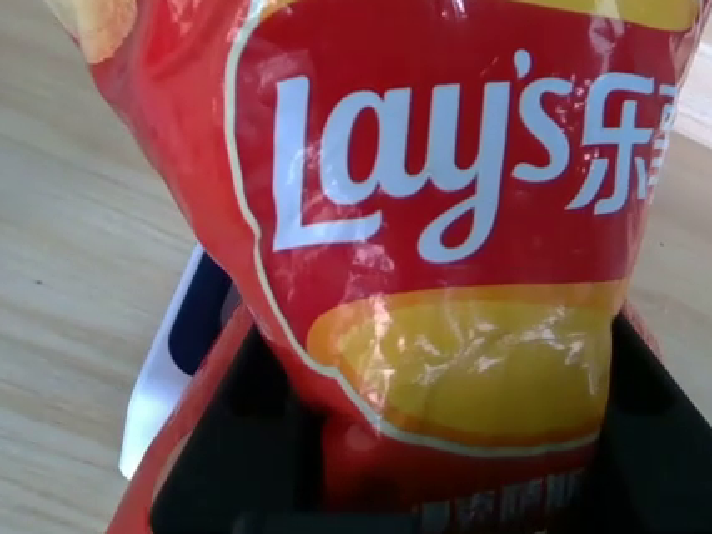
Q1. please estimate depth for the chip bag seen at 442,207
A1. approximately 6.5 centimetres

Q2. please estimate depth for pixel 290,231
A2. approximately 6.8 centimetres

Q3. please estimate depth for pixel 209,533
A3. approximately 6.5 centimetres

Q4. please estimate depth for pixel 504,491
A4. approximately 7.2 centimetres

